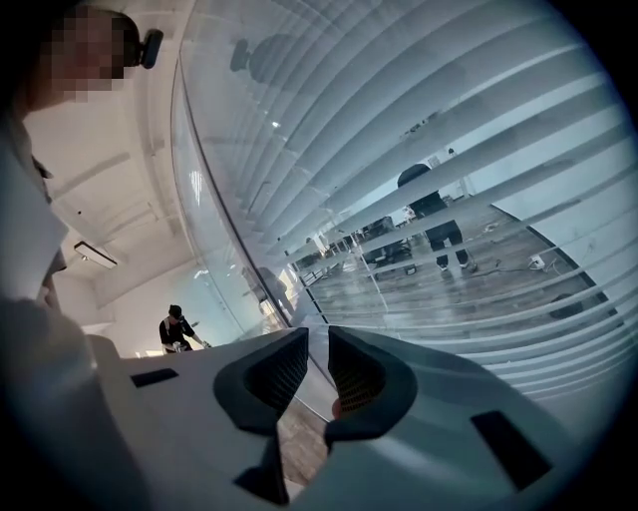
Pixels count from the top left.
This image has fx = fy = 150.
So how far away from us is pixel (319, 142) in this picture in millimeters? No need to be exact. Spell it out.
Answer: one hundred eight millimetres
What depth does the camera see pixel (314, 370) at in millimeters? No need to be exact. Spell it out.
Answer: two hundred fifty-five millimetres
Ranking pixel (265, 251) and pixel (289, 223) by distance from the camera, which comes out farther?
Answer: pixel (265, 251)
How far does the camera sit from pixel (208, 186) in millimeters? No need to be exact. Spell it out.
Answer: two hundred thirty-nine millimetres
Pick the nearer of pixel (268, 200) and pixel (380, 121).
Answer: pixel (380, 121)
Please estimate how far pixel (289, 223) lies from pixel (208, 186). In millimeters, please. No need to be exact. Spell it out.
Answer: two hundred six millimetres
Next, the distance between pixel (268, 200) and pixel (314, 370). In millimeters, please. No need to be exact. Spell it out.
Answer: three hundred fourteen millimetres
